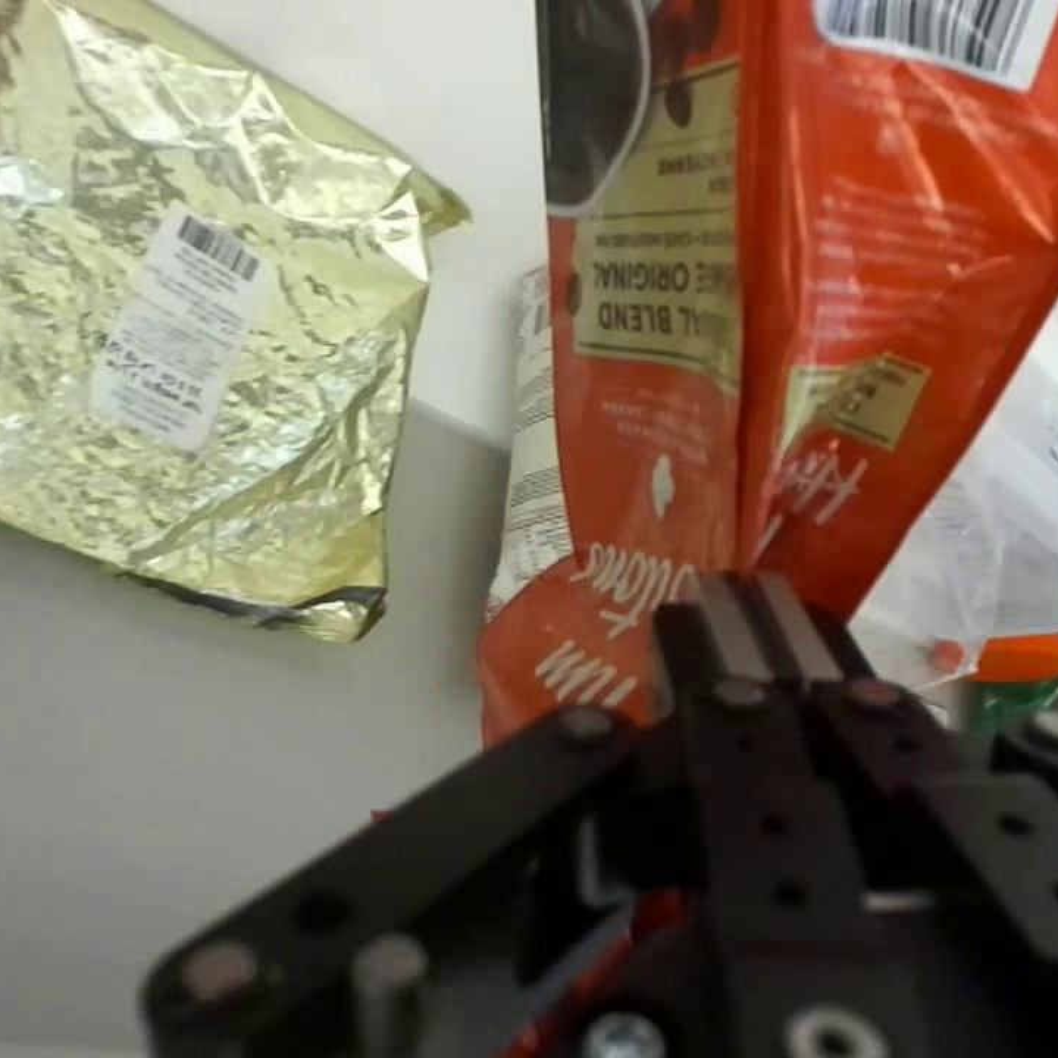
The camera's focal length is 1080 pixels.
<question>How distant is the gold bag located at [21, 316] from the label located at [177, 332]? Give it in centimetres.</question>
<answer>approximately 6.9 centimetres</answer>
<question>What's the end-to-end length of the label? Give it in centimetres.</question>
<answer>approximately 11.0 centimetres</answer>
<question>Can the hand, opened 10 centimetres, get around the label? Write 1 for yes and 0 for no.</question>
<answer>1</answer>
